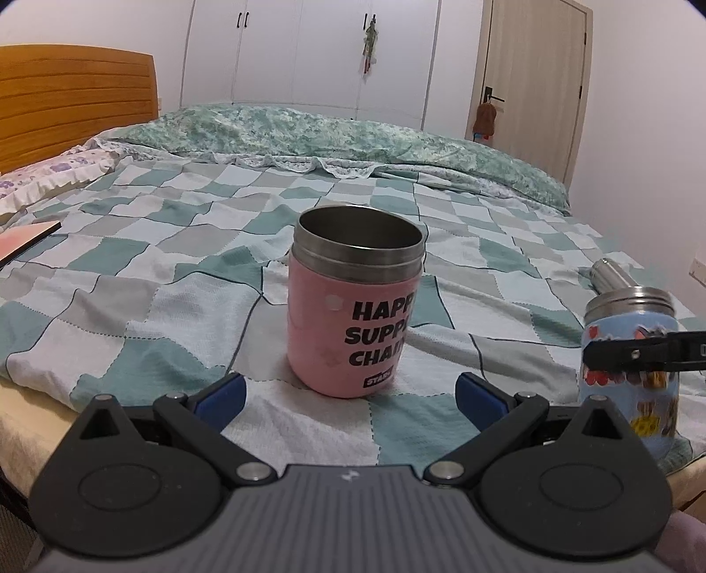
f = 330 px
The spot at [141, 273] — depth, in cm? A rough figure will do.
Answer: 31 cm or so.
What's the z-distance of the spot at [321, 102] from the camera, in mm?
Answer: The camera is 1897 mm from the spot at [321, 102].
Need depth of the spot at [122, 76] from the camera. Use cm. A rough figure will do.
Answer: It's 111 cm away.
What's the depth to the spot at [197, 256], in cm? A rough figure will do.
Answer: Close to 38 cm.
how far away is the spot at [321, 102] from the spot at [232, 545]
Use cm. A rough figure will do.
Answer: 228 cm
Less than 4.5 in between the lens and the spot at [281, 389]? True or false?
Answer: False.
